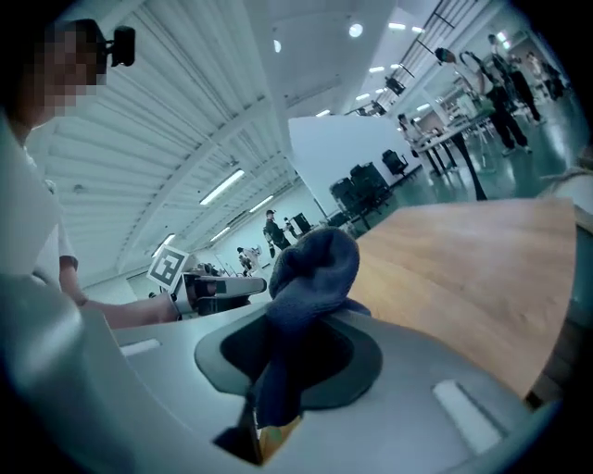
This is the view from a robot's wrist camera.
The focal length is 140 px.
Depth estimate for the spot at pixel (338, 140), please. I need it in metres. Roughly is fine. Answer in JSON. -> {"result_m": 3.7}
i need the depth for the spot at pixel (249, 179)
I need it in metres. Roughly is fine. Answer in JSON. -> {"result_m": 3.7}
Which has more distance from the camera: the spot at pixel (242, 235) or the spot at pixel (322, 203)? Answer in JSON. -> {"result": "spot at pixel (242, 235)"}
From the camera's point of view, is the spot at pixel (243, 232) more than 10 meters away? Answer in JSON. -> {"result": false}
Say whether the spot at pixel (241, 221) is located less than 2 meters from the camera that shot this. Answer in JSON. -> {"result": false}
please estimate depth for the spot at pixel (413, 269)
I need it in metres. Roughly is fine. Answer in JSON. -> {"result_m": 0.4}
